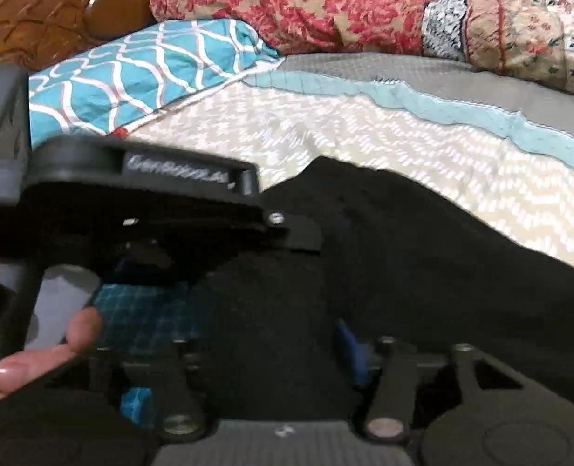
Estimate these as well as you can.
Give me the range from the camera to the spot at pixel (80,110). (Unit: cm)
Around 45.5 cm.
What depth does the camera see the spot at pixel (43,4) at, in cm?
It's roughly 53.3 cm from the lens.
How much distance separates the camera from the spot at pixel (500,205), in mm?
I'd say 237 mm.
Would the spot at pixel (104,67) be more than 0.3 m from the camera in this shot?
Yes
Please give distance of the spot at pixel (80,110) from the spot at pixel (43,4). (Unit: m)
~0.436 m
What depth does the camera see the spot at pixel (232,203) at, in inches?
Around 4.8 in.
